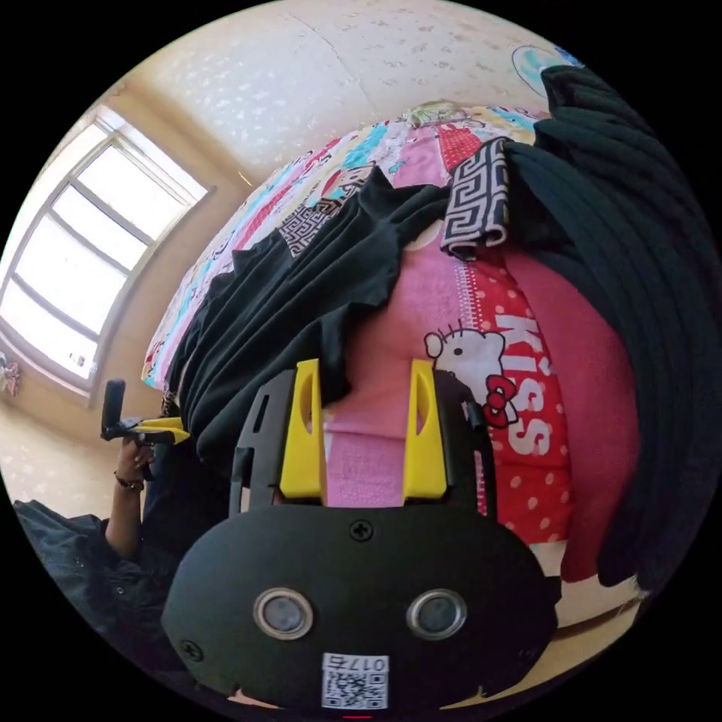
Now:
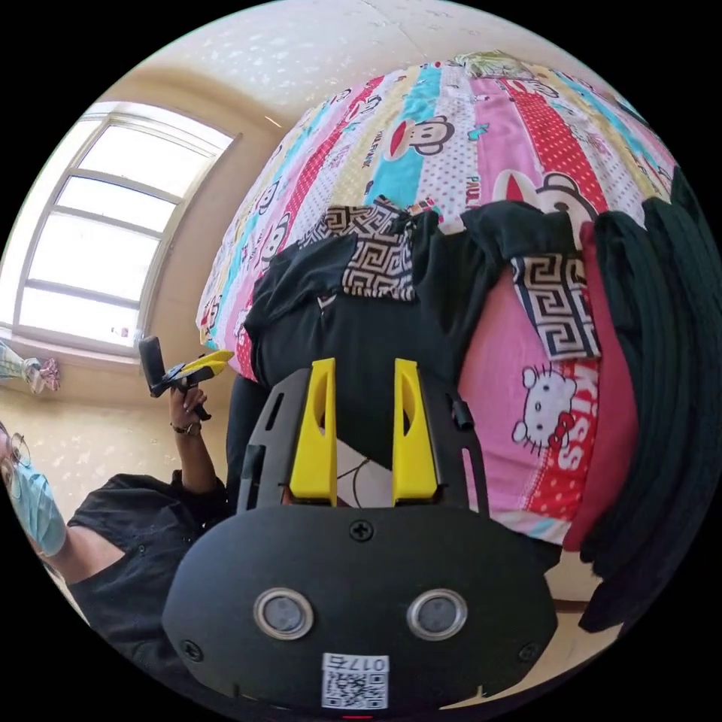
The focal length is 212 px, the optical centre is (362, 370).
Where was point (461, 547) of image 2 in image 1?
on the gripper
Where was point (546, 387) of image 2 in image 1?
[458, 350]
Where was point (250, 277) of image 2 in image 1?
[192, 312]
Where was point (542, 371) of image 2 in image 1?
[450, 333]
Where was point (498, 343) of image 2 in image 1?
[391, 317]
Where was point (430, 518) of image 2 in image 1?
on the gripper
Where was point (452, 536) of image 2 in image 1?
on the gripper
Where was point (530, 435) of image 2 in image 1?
hidden
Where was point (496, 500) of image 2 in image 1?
hidden
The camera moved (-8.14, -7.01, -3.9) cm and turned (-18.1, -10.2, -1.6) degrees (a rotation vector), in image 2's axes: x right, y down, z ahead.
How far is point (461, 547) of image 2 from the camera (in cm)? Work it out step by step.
In image 1: it moves with the camera, so can't triangulate
Estimated depth ≈ 3.9 cm
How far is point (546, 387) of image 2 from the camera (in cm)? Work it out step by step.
In image 1: (458, 350)
Lens distortion: too large to triangulate
Estimated depth ≈ 15.7 cm
